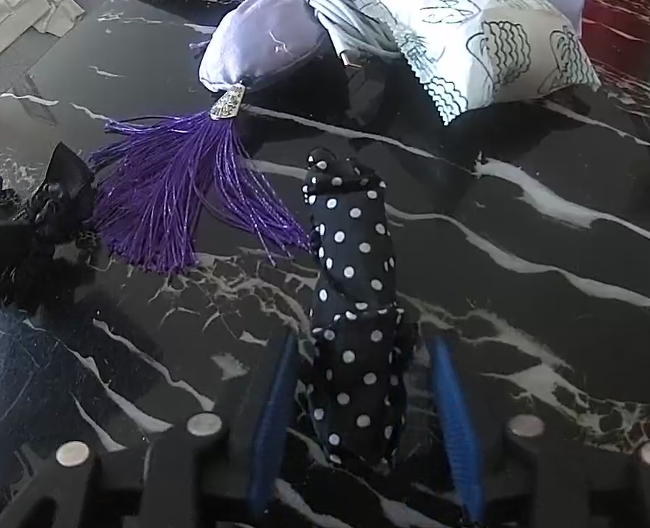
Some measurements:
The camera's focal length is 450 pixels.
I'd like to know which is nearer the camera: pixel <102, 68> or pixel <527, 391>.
pixel <527, 391>
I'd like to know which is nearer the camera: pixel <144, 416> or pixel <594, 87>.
pixel <144, 416>
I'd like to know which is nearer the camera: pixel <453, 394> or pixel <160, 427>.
pixel <453, 394>
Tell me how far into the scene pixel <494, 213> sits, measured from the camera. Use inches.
6.1
